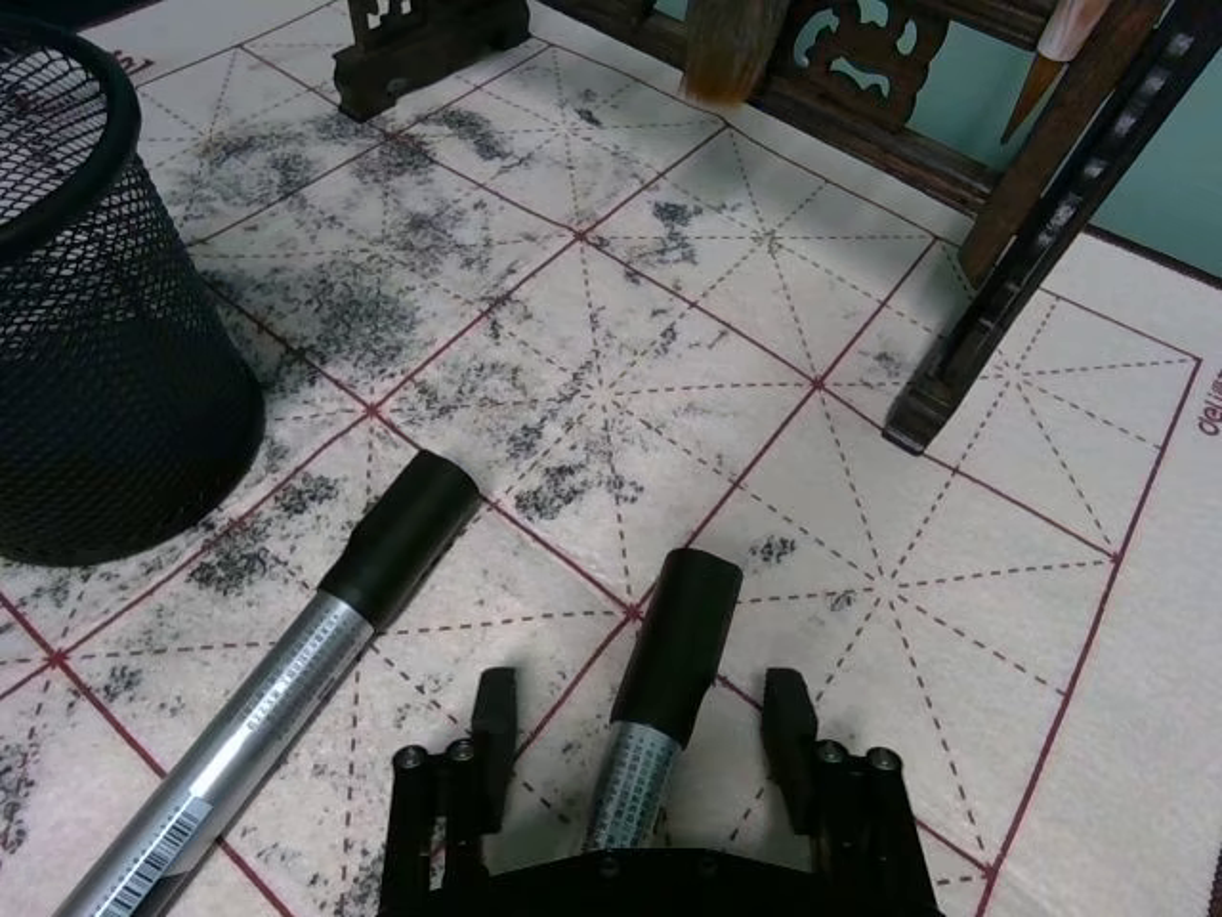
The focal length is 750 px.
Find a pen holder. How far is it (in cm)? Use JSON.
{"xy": [98, 308], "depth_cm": 15.0}
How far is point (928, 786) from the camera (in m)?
0.175
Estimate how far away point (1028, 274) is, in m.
0.196
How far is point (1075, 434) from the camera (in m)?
0.238
